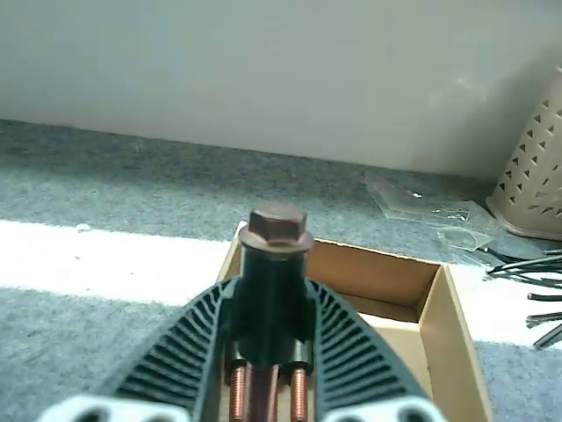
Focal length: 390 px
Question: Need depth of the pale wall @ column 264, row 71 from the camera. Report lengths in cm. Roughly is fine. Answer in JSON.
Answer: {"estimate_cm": 43}

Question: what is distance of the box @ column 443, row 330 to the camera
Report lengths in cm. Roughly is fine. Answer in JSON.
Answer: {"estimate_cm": 26}

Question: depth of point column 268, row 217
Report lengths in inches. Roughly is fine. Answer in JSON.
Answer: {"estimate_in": 4}

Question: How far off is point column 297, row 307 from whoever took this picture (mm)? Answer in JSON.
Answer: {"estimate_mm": 116}

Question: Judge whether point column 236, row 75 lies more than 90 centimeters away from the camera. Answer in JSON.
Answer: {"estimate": false}

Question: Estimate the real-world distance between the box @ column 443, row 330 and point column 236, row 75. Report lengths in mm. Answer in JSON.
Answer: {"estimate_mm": 322}

